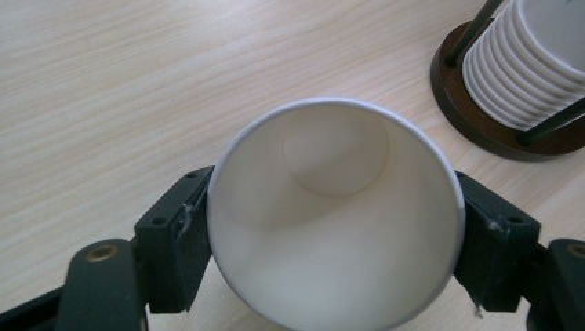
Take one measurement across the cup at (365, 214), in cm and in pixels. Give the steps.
Actual size ≈ 6.4 cm
Endpoints: (207, 214), (462, 214)
Apparent size = 462 - 207 = 255 px
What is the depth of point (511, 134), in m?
0.174
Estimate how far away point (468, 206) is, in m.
0.073
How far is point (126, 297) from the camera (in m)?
0.052
